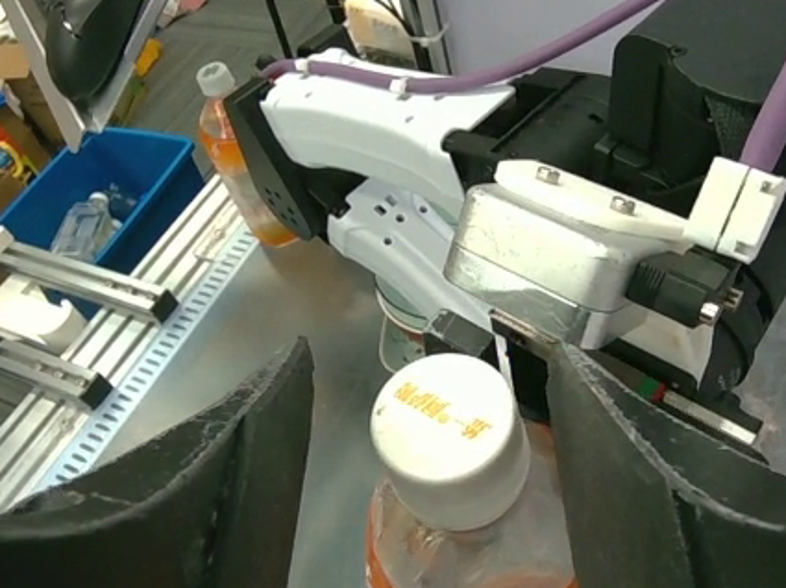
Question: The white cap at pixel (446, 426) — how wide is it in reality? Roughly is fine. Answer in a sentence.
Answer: The width of the white cap at pixel (446, 426) is 26 mm.

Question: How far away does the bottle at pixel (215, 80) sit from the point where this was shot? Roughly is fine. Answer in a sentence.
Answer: Looking through the camera, the bottle at pixel (215, 80) is about 668 mm away.

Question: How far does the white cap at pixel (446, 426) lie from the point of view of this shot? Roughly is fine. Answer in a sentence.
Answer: The camera sees the white cap at pixel (446, 426) at a depth of 136 mm.

